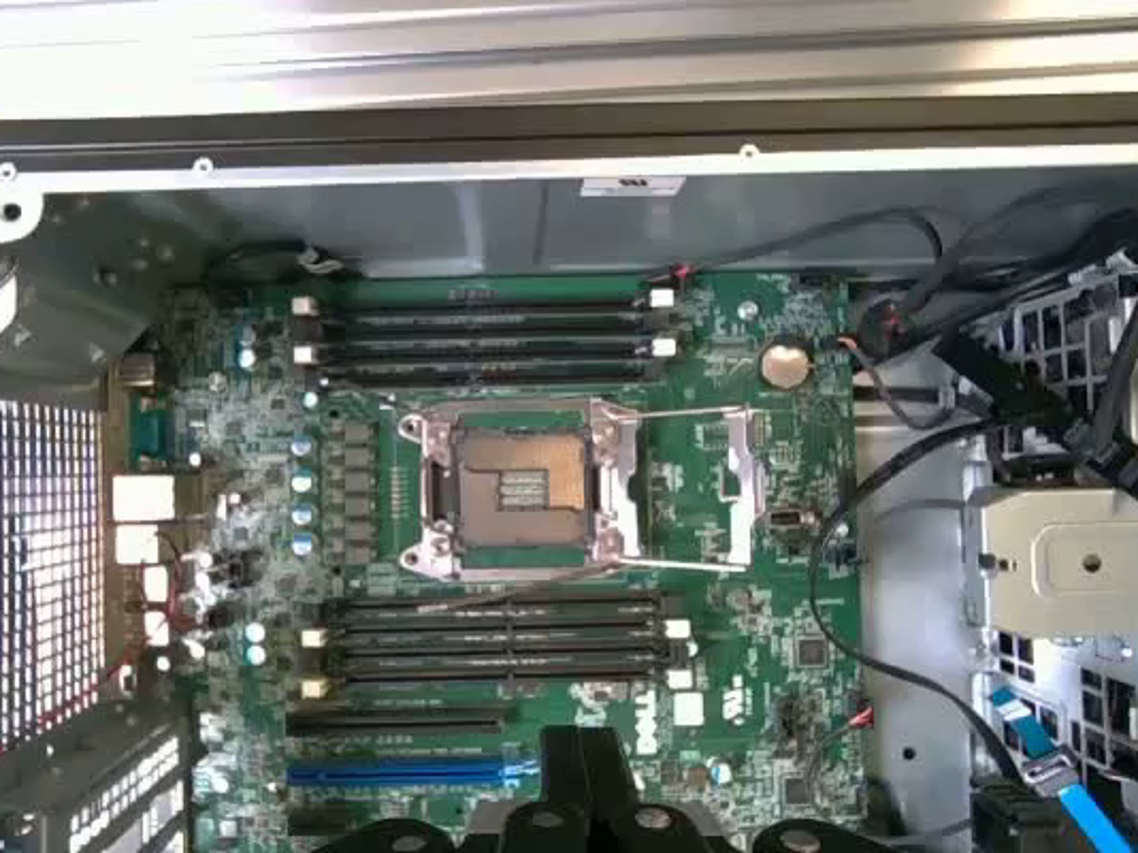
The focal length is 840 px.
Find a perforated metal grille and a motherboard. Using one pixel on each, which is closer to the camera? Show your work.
Perforated metal grille: at (20, 655), depth ≈ 26.8 cm
Motherboard: at (495, 510), depth ≈ 35.6 cm
Compare the depths: 26.8 < 35.6
Closer to the camera: perforated metal grille
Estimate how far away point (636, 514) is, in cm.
34.4
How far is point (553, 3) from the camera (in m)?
0.382
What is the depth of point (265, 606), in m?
0.357
